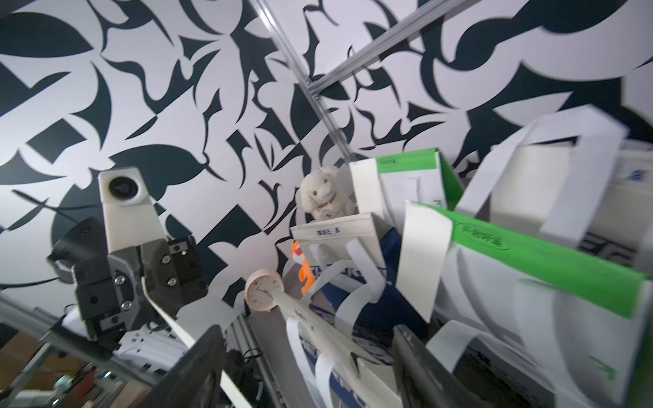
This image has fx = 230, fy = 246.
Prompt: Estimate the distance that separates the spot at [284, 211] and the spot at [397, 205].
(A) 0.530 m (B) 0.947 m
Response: A

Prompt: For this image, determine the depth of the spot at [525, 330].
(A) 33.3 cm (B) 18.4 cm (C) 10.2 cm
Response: B

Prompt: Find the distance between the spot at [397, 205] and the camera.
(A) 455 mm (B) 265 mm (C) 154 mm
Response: A

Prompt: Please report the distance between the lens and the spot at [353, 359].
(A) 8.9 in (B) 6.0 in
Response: A

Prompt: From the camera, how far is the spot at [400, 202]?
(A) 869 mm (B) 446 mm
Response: B

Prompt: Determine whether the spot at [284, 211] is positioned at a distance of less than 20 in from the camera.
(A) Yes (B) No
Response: B

